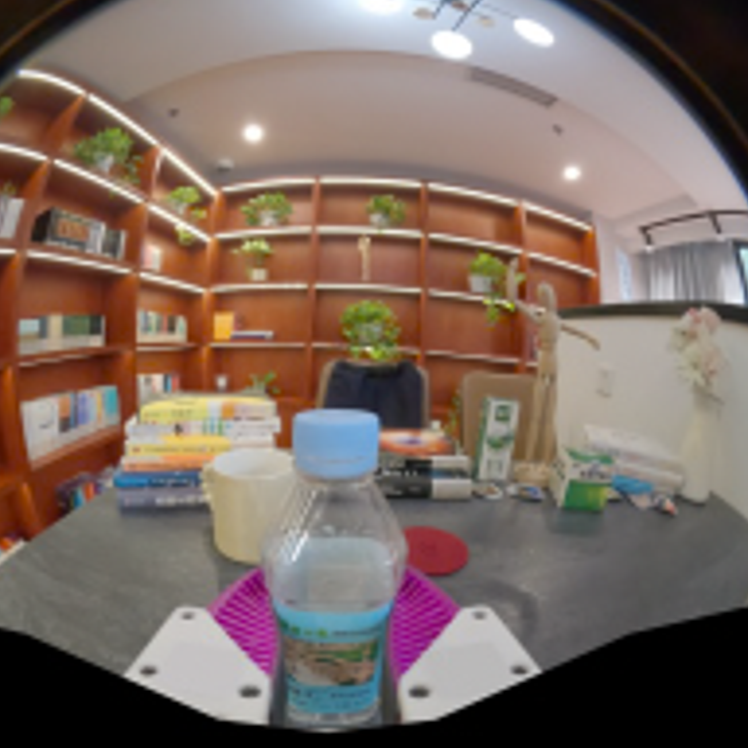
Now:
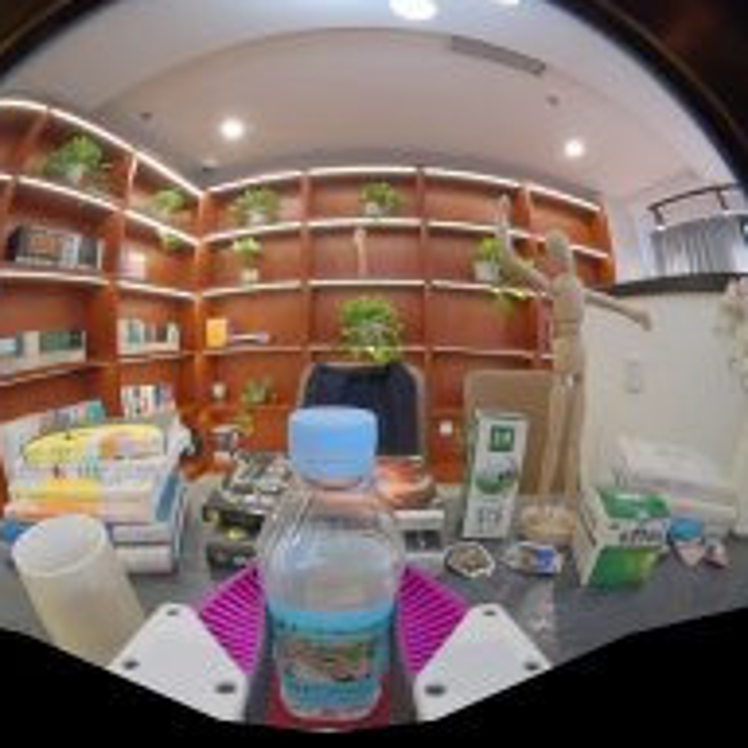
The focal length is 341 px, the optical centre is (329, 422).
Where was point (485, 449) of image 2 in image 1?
[492, 419]
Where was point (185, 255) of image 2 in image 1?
[196, 250]
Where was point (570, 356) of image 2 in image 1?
[547, 364]
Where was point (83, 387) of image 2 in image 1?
[100, 372]
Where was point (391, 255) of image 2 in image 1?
[392, 263]
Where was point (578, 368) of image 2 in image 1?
[552, 371]
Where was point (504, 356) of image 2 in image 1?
[491, 362]
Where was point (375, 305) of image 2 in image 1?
[376, 309]
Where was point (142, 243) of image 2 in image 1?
[159, 236]
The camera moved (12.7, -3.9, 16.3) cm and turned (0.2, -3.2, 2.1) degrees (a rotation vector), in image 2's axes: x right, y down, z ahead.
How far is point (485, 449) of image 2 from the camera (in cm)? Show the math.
In image 1: (492, 419)
Lens distortion: too large to triangulate
Estimated depth ≈ 30.4 cm
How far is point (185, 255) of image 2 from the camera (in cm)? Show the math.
In image 1: (196, 250)
Lens distortion: too large to triangulate
Estimated depth ≈ 228.6 cm
